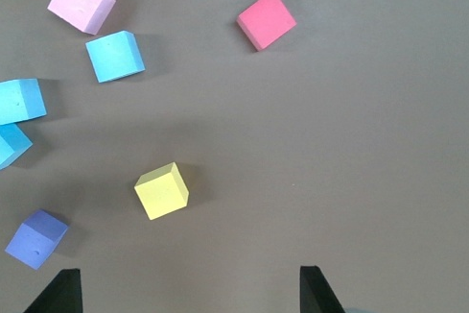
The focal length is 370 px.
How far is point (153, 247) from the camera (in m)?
0.652
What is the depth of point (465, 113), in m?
0.601
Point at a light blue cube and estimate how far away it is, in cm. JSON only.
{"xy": [13, 101], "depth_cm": 54.6}
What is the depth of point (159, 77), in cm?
59.6
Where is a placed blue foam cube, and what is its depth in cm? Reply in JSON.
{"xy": [36, 238], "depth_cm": 58.5}
